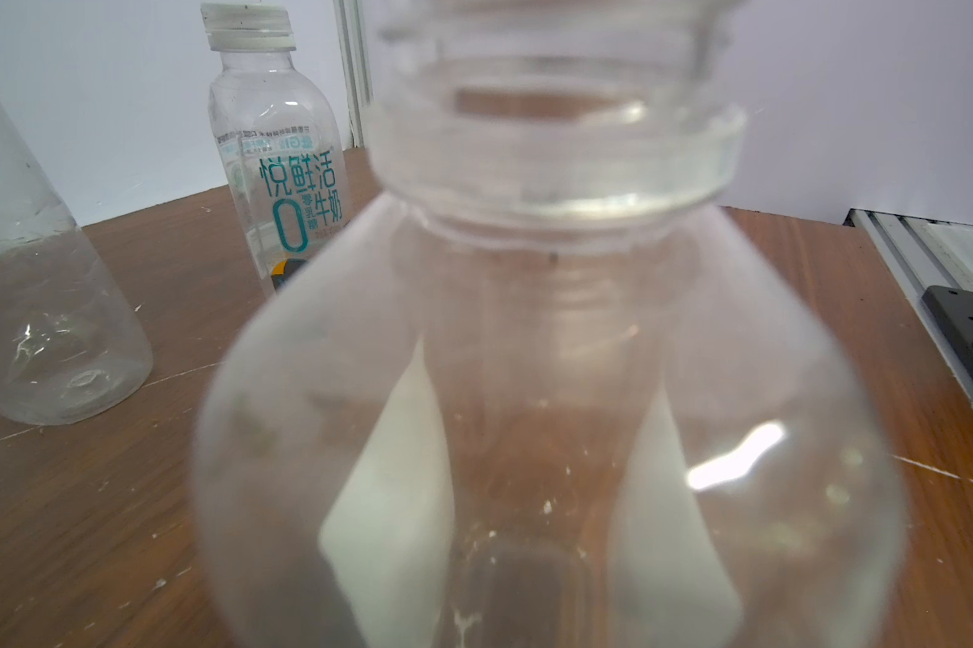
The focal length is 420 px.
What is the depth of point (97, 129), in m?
0.411
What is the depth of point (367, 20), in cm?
58.6
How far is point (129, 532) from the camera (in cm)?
16.7
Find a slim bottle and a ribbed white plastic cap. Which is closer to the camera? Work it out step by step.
Slim bottle: at (274, 127), depth ≈ 22.0 cm
Ribbed white plastic cap: at (245, 26), depth ≈ 20.0 cm
Comparison: 20.0 < 22.0
Answer: ribbed white plastic cap
